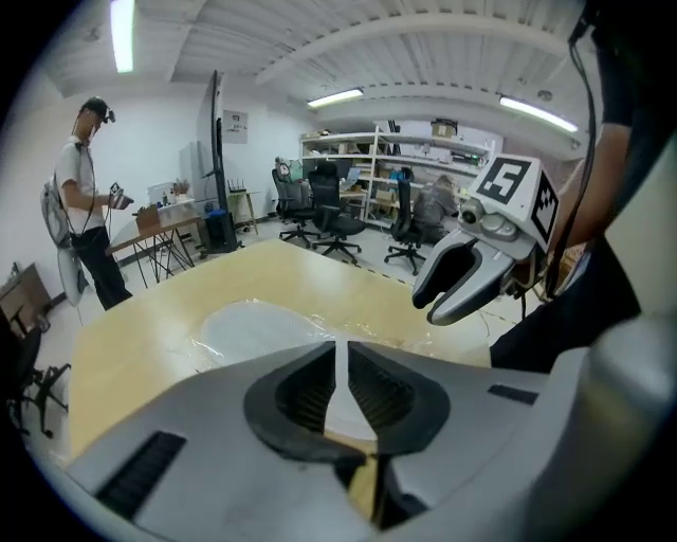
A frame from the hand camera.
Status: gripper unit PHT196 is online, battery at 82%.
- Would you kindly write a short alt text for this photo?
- A fisheye view of a workshop shows gripper jaws over a pale tabletop, with shelves and office chairs in the background.
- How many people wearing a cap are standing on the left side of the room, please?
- One person
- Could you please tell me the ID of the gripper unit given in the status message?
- The gripper unit's ID is PHT196.
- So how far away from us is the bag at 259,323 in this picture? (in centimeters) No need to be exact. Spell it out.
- Twenty-two centimetres
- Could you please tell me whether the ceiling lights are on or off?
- Switched on
